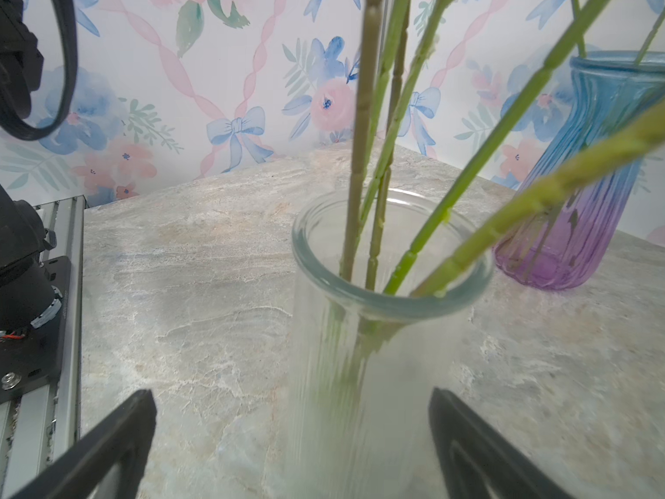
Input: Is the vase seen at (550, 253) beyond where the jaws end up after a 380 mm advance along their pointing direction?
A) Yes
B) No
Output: B
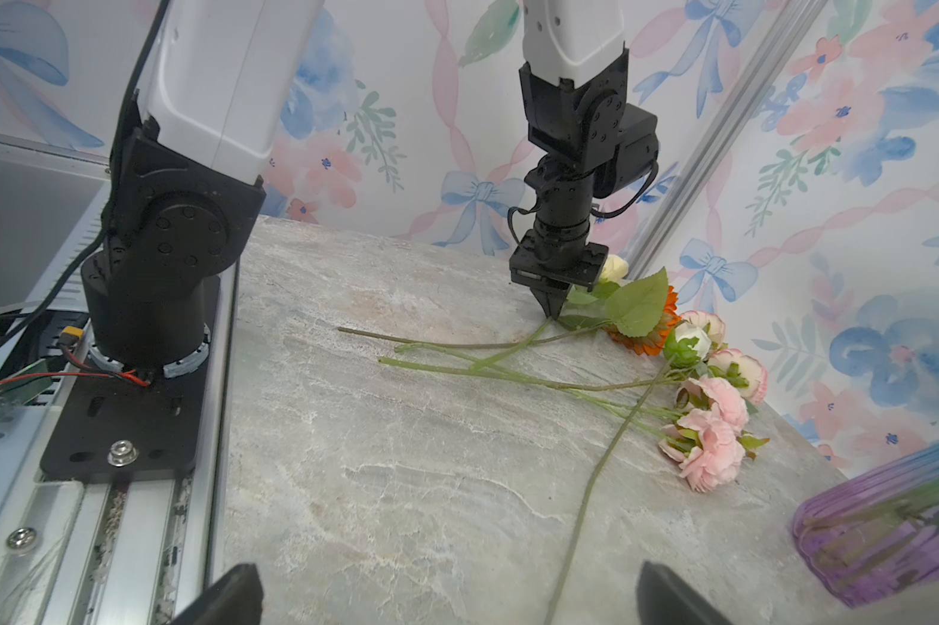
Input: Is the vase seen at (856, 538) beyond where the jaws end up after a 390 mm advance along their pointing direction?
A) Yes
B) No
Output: B
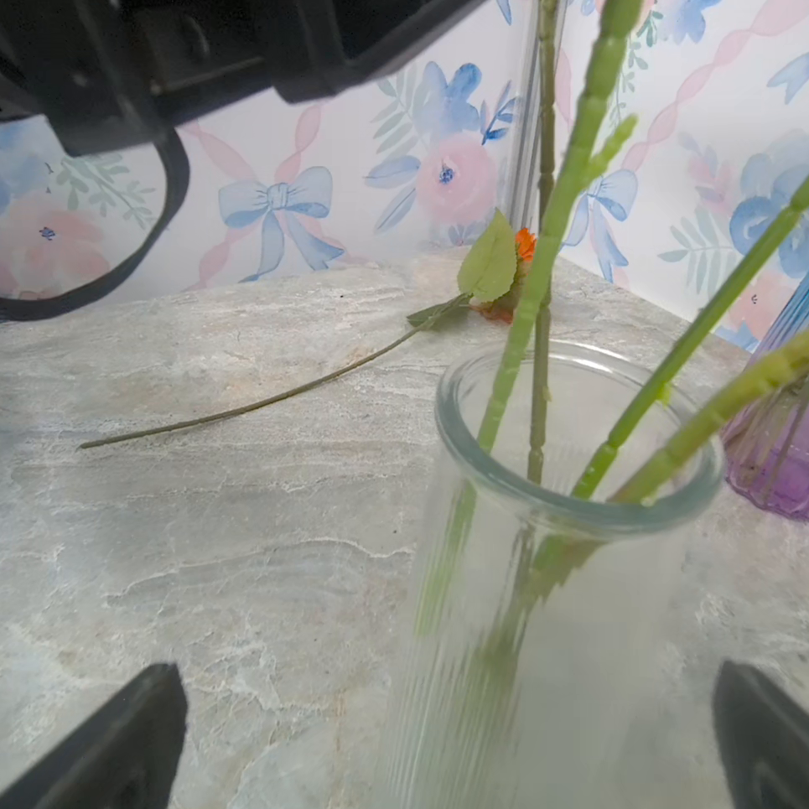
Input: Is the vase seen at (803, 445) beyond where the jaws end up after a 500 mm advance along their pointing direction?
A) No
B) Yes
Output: A
